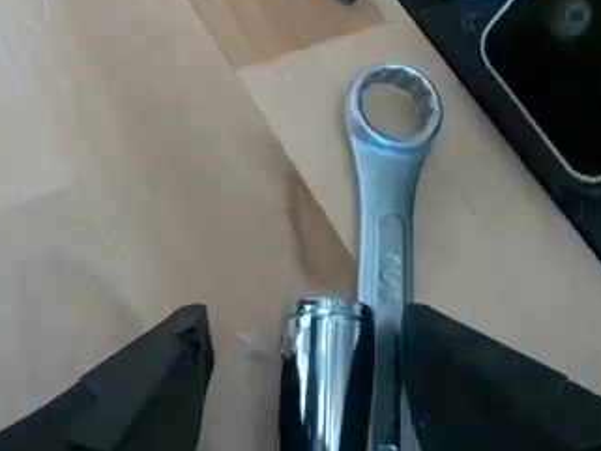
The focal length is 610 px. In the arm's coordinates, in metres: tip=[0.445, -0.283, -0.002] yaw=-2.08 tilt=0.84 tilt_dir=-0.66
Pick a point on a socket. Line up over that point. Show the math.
Socket: at (328, 382)
Where the gripper would land: (310, 333)
Offset right in the picture ≈ 0.000 m
Offset up in the picture ≈ -0.010 m
Picture right, in the arm's axes = (cos(yaw), sin(yaw)) = (cos(-2.08), sin(-2.08)) = (-0.487, -0.873)
Picture up, in the arm's axes = (-sin(yaw), cos(yaw)) = (0.873, -0.487)
Move = offset right × picture right + offset up × picture up = 0.000 × (-0.487, -0.873) + (-0.010) × (0.873, -0.487) = (-0.009, 0.005) m
New position = tip + move = (0.445, -0.283) + (-0.009, 0.005) = (0.436, -0.278) m
Distance to move = √((-0.009)² + 0.005²) = 0.010 m
Already lined up (within 0.02 m)? 0.010 < 0.02, so yes
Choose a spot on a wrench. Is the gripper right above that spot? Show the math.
Wrench: at (384, 223)
Where the gripper would land: (310, 333)
Offset right in the picture ≈ 0.017 m
Offset up in the picture ≈ 0.025 m
Picture right, in the arm's axes = (cos(yaw), sin(yaw)) = (cos(-2.08), sin(-2.08)) = (-0.487, -0.873)
Picture up, in the arm's axes = (-sin(yaw), cos(yaw)) = (0.873, -0.487)
Move = offset right × picture right + offset up × picture up = 0.017 × (-0.487, -0.873) + 0.025 × (0.873, -0.487) = (0.014, -0.027) m
New position = tip + move = (0.445, -0.283) + (0.014, -0.027) = (0.459, -0.310) m
Distance to move = √(0.014² + (-0.027)²) = 0.030 m
Lined up (within 0.02 m)? 0.030 ≥ 0.02, so no
